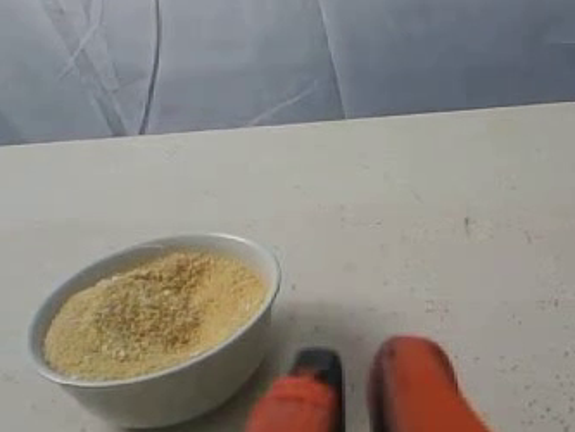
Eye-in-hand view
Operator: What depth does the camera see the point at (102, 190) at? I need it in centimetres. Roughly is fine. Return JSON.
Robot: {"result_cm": 70}
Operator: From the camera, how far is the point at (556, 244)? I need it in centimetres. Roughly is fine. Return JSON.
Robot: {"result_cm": 49}
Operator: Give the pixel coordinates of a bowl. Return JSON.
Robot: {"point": [175, 382]}
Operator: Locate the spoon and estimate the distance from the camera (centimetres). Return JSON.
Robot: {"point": null, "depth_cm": null}
